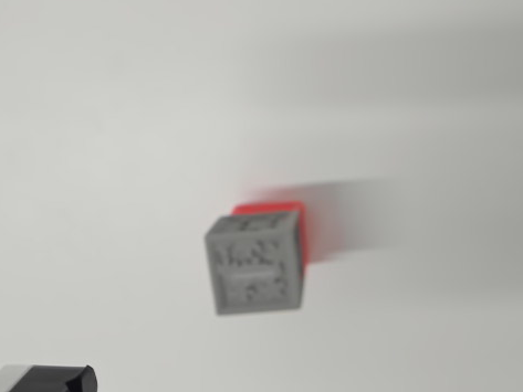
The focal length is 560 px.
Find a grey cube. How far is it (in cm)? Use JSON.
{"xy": [253, 251], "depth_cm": 34.5}
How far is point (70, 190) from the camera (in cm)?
44.9
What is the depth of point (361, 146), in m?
0.43
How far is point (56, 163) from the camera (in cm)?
44.3
